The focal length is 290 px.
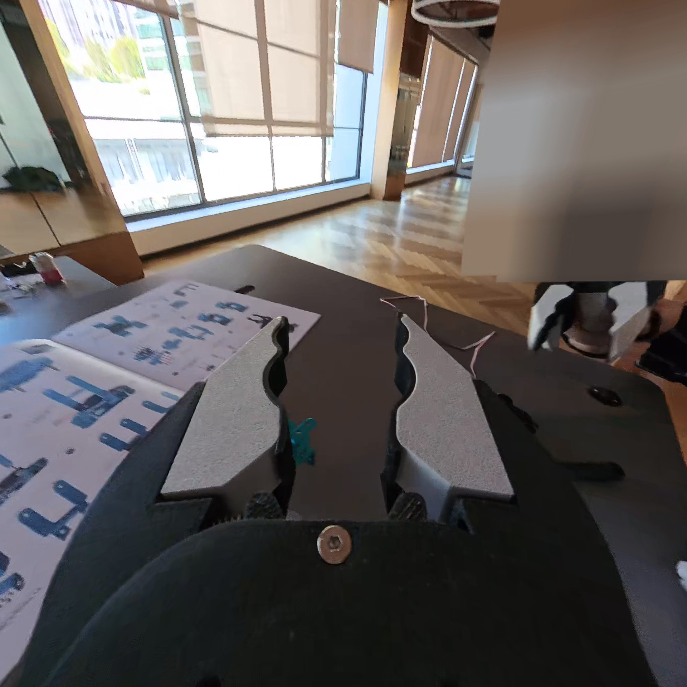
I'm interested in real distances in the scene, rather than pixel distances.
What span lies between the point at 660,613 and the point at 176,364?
462 millimetres

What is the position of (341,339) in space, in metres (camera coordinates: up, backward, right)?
(0.006, -0.408, -0.003)

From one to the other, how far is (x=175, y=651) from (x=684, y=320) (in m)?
0.505

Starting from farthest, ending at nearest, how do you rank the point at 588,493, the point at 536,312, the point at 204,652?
1. the point at 536,312
2. the point at 588,493
3. the point at 204,652

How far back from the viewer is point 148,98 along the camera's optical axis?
9.065 feet

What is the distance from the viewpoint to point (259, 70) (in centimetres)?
347.1

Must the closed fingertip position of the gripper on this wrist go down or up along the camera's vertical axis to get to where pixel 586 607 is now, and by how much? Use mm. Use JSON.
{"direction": "down", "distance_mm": 56}

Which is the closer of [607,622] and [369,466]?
[607,622]

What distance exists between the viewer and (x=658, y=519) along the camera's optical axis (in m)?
0.238

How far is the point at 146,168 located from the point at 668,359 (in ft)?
13.186

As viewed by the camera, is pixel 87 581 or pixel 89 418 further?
pixel 89 418

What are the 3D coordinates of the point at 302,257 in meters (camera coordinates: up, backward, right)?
(0.998, -3.342, -0.475)

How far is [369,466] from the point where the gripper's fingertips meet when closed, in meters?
0.166

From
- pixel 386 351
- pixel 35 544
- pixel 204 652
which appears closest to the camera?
pixel 204 652

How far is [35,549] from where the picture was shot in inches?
7.74

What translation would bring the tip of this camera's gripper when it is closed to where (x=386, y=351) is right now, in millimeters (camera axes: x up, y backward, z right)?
(-25, -239, 59)

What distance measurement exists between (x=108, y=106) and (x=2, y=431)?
3.639 metres

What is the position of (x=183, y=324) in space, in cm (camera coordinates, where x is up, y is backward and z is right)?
(2.7, -41.2, -22.9)

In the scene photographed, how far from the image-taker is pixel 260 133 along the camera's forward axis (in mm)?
3816

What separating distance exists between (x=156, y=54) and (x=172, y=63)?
14.9 centimetres

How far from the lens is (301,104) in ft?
13.501

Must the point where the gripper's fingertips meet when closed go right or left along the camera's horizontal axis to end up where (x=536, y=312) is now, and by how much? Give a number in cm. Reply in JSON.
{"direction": "right", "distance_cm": 20.4}

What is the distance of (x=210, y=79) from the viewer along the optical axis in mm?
3105

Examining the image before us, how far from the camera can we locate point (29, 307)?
1.106 meters

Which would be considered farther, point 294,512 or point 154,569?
point 294,512

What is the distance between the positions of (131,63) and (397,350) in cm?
396.8

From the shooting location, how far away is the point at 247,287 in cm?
51.2
